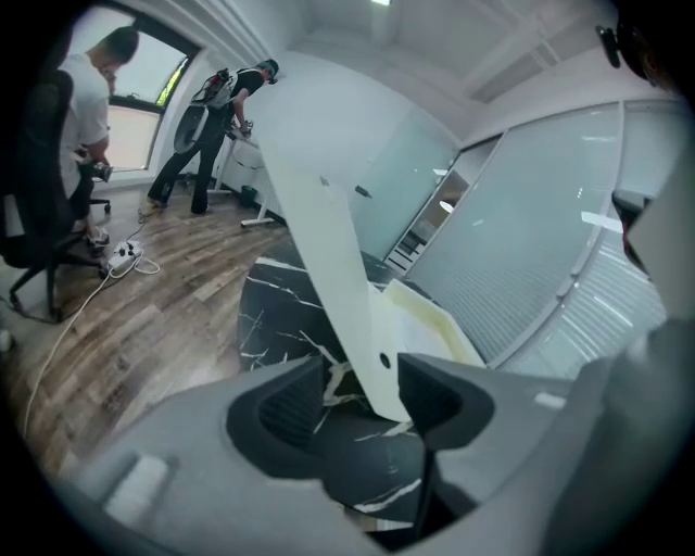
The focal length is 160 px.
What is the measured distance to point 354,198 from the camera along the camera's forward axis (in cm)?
189.7

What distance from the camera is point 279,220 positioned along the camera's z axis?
2193mm

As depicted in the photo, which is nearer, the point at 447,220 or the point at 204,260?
the point at 204,260

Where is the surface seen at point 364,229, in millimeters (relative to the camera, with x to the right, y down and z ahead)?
(148, -608, 2085)

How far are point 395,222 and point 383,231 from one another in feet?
0.665

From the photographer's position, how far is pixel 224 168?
1.601 meters

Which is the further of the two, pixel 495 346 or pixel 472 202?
pixel 472 202

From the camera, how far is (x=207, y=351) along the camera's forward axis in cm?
58.3

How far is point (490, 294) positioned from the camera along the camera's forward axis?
0.627 metres

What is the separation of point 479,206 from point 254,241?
6.462 ft

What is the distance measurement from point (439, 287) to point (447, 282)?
0.068 m

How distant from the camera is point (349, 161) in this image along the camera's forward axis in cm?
178.9

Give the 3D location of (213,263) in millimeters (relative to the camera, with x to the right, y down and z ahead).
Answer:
(-1008, -94, 975)

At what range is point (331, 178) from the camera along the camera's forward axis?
1.891 metres

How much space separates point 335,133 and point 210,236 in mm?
1833

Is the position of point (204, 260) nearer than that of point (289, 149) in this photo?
Yes

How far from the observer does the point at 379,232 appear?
2116 millimetres
